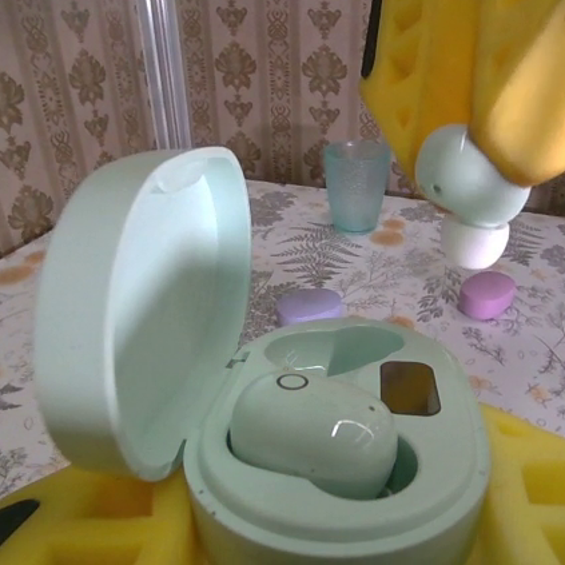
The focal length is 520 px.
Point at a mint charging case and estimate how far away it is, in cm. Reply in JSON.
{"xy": [143, 373], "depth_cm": 6.7}
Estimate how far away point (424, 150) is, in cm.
9.0
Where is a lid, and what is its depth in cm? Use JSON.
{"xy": [146, 277], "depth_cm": 7.0}
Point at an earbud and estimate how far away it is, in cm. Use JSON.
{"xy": [315, 428], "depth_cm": 6.1}
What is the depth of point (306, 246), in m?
0.60
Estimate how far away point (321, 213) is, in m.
0.69
